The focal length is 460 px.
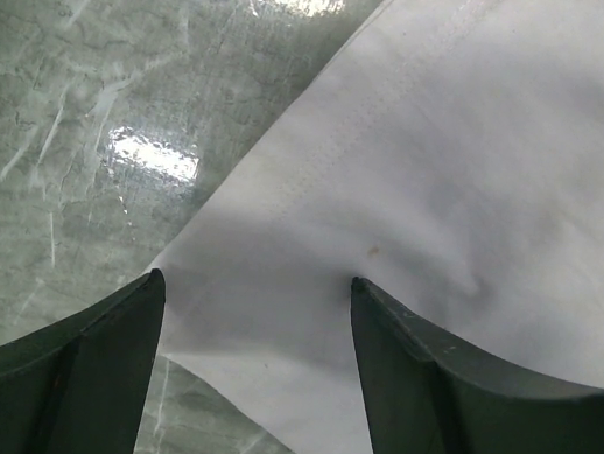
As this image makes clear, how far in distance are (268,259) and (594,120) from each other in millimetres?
103

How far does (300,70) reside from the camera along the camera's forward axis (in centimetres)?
13.1

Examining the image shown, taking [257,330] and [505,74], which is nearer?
[505,74]

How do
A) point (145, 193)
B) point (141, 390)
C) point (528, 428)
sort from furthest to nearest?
point (145, 193) > point (141, 390) > point (528, 428)

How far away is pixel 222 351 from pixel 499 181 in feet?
0.357

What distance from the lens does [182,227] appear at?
14.9 cm

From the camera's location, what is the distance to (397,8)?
0.409 ft

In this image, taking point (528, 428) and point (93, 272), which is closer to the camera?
point (528, 428)

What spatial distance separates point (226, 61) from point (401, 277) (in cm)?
8.7

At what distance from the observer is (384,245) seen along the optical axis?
148 millimetres

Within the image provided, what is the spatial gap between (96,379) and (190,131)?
77mm

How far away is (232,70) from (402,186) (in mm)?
61

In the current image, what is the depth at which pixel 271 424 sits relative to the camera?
0.176m

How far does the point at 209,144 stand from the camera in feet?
0.457

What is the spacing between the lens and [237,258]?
5.99 inches

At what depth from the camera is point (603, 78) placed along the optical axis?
12.9 centimetres

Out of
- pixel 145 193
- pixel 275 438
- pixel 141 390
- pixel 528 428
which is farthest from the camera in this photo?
pixel 275 438

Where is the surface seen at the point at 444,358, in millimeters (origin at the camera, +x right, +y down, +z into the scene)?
(25, 24, 83)

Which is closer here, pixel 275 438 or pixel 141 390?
pixel 141 390

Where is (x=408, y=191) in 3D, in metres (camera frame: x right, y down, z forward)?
(0.032, -0.011, 0.142)

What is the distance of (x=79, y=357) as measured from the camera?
0.086 metres

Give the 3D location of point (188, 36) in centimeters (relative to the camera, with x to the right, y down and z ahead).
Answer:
(-3.3, -5.4, 12.9)

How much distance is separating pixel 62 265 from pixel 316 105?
104 mm
